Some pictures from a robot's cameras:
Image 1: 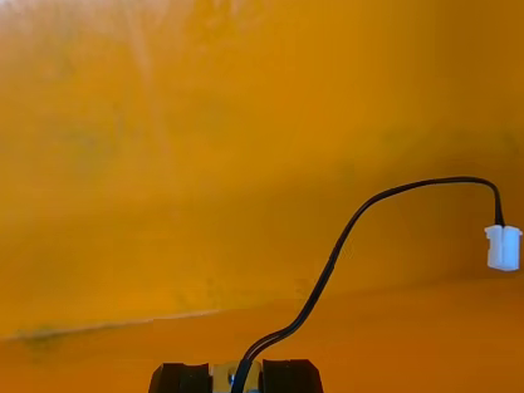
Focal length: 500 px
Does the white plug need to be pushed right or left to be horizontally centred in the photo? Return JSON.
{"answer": "left"}
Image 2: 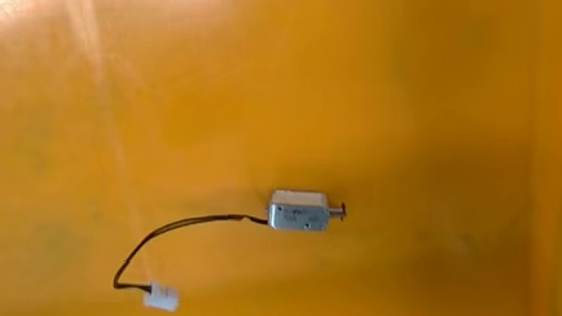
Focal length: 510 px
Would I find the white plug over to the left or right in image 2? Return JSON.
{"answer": "left"}
